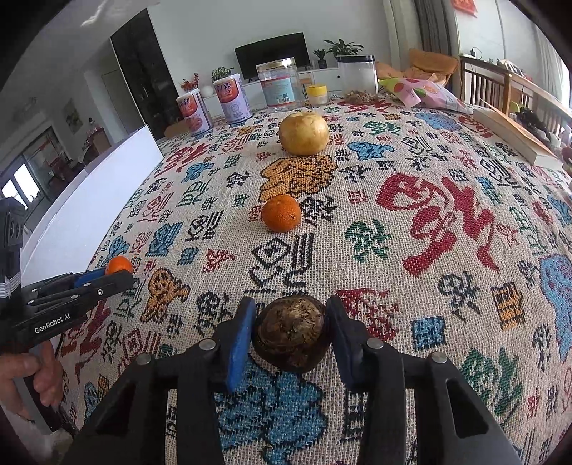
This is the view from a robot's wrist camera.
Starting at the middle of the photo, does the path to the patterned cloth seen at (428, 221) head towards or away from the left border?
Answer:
Away from.
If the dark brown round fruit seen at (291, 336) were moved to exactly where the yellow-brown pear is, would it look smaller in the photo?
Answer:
Yes.
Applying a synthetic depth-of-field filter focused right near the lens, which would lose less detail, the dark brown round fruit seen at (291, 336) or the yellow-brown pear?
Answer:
The dark brown round fruit.
